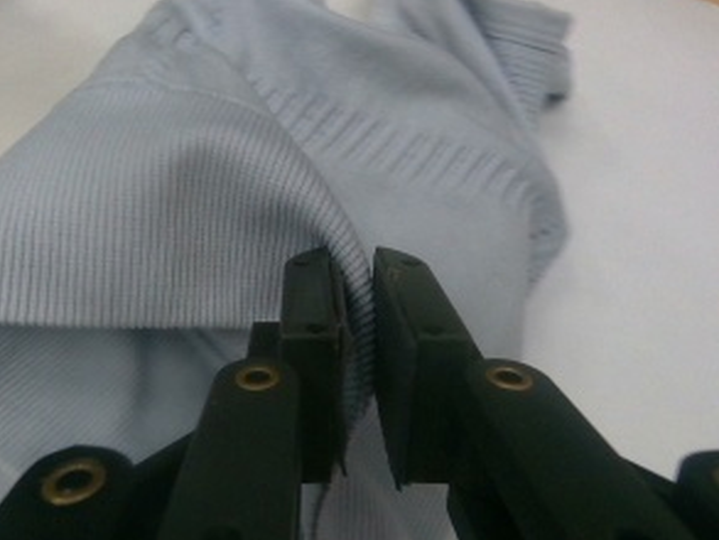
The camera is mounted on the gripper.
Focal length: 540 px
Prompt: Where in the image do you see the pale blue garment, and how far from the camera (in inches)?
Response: x=185, y=204, 4 in

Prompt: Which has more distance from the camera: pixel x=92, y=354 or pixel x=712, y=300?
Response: pixel x=712, y=300

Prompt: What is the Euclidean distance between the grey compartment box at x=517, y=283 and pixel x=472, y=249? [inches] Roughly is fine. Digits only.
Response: Grey compartment box not found.

